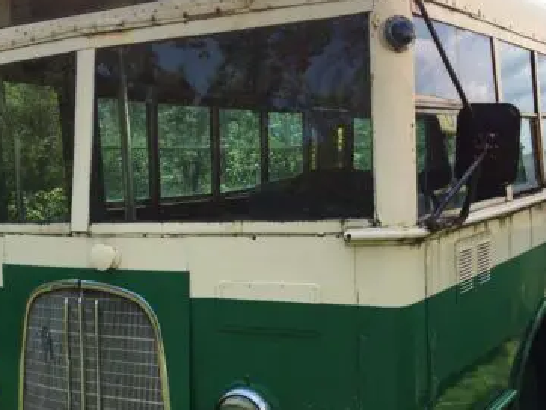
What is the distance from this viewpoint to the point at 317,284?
283 cm

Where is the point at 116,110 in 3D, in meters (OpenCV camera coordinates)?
(-0.63, -0.38, 3.25)

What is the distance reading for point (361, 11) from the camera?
2802mm

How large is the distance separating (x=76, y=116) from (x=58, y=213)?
42cm

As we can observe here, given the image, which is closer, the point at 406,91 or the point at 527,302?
the point at 406,91

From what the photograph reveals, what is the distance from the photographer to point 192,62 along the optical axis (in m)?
3.10

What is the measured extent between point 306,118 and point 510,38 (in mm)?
1490

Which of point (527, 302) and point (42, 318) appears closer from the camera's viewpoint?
point (42, 318)

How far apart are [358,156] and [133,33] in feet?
3.41

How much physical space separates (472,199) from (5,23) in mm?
2132

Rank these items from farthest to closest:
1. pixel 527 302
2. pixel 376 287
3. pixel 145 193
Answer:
pixel 527 302 > pixel 145 193 > pixel 376 287

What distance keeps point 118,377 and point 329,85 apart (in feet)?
4.71

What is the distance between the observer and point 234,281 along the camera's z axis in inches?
117

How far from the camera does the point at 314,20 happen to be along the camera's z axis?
9.37 feet

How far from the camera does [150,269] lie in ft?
10.3

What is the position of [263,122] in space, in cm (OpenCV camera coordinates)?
(-4, -31, 305)

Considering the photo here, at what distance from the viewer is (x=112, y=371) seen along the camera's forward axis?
3.24 meters

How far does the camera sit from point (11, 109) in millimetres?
3595

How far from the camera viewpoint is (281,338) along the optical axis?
290 cm

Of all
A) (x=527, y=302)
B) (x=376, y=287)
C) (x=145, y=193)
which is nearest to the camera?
(x=376, y=287)

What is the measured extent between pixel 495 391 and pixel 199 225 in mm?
1615

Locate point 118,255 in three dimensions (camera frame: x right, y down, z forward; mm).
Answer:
(-619, 202, 3199)

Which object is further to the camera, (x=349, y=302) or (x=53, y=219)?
(x=53, y=219)
